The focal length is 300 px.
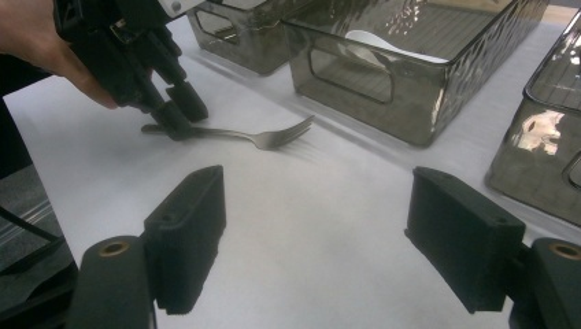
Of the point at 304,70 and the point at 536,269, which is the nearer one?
the point at 536,269

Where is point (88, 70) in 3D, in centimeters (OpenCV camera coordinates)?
(-15.0, -7.0, 22.1)

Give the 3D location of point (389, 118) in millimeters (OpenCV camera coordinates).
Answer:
(80, -37, 240)

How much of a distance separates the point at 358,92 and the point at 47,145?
1.090ft

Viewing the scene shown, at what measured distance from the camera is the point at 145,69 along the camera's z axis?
266mm

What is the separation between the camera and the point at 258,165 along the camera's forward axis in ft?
0.842

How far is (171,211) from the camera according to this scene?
2.78 inches

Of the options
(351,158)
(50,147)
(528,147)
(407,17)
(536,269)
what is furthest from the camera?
(407,17)

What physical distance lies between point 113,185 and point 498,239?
0.287 m

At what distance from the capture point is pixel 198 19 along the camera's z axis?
371mm

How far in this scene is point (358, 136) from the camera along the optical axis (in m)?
0.261

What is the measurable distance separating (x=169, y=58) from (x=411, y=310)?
0.893 ft

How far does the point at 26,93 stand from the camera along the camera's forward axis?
0.407 metres

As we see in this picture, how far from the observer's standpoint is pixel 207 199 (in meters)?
0.081

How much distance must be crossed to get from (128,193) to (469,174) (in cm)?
27.6

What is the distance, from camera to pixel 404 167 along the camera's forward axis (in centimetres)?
23.1

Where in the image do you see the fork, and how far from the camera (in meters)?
(254, 136), 0.278 meters

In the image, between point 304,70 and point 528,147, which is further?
point 304,70
